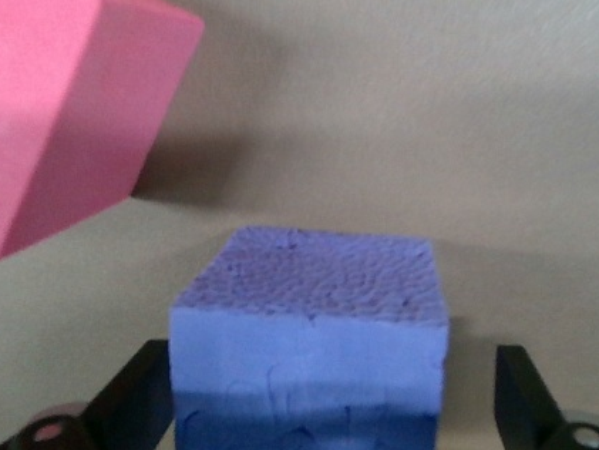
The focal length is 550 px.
the red block @ column 26, row 101 or the purple block @ column 310, row 343 closer to end-of-arm tool	the purple block
